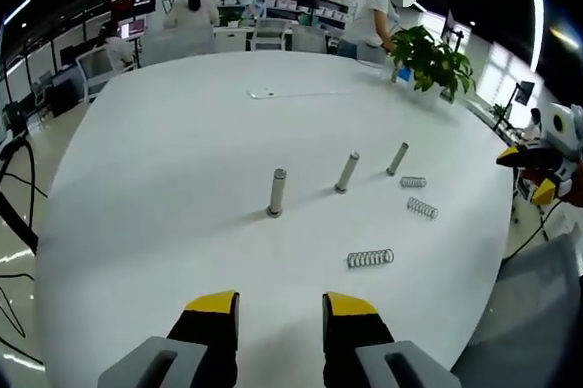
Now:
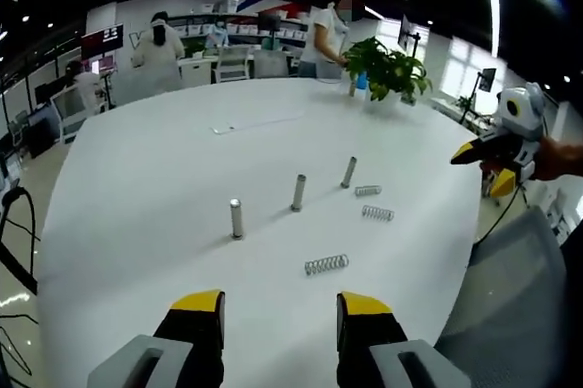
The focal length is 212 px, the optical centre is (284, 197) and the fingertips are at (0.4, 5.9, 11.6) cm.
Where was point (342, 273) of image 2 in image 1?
[386, 269]
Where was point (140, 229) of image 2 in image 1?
[160, 194]
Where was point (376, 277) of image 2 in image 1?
[417, 279]
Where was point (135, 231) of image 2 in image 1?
[154, 196]
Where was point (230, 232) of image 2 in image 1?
[265, 207]
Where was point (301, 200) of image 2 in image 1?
[348, 181]
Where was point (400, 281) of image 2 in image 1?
[439, 285]
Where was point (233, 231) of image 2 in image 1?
[270, 206]
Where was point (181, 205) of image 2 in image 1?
[210, 171]
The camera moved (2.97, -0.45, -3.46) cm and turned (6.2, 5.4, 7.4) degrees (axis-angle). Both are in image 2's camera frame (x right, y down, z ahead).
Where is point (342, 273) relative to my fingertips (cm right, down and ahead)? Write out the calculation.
Match in image 1: (386, 269)
Lens distortion: too large to triangulate
Estimated depth ≈ 23.6 cm
Right of the camera ≈ 6.9 cm
Down from the camera ≈ 9.0 cm
From the fingertips = (right, down, depth) − fingertips = (6.9, 9.0, 23.6) − (0.4, 5.9, 11.6) = (6.5, 3.1, 12.0) cm
If I closed now, would that point be between the fingertips? no
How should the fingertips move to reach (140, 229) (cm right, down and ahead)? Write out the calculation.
Match in image 1: (160, 194)
Lens distortion: too large to triangulate
Estimated depth ≈ 24.6 cm
Right of the camera ≈ -20.3 cm
Down from the camera ≈ 4.4 cm
From the fingertips = (right, down, depth) − fingertips = (-20.3, 4.4, 24.6) − (0.4, 5.9, 11.6) = (-20.7, -1.5, 13.0) cm
If I closed now, would that point be between the fingertips? no
